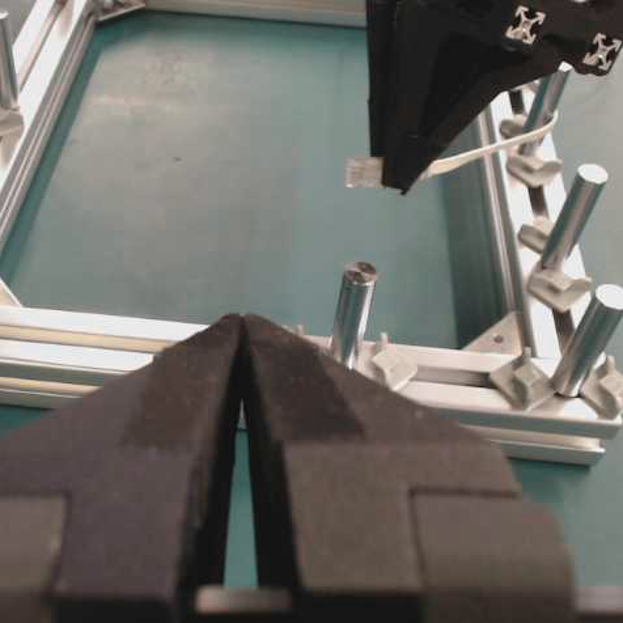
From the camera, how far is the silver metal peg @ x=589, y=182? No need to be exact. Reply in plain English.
Its depth is about 329 millimetres.
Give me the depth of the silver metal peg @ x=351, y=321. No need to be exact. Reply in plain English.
It's 308 millimetres away.
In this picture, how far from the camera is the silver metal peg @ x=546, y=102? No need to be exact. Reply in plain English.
Depth: 402 millimetres.
